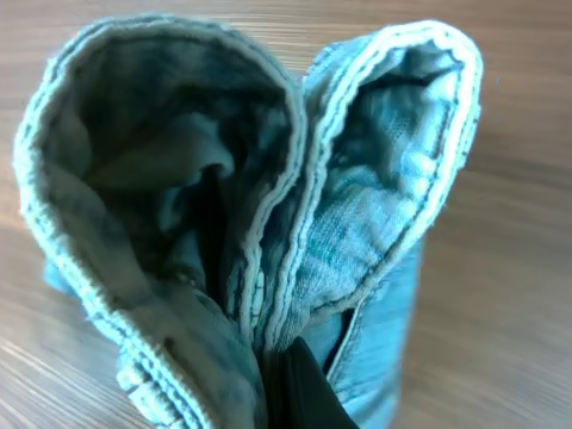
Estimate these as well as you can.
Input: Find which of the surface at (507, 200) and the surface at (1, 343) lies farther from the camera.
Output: surface at (1, 343)
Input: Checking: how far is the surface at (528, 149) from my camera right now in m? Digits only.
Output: 0.259
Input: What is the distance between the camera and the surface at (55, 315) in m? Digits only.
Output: 0.412
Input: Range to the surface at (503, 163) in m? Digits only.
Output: 0.264
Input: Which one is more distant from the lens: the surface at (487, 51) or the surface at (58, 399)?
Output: surface at (58, 399)
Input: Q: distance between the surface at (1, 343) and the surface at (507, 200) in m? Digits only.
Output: 0.548
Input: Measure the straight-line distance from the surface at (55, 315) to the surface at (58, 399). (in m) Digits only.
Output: 0.094
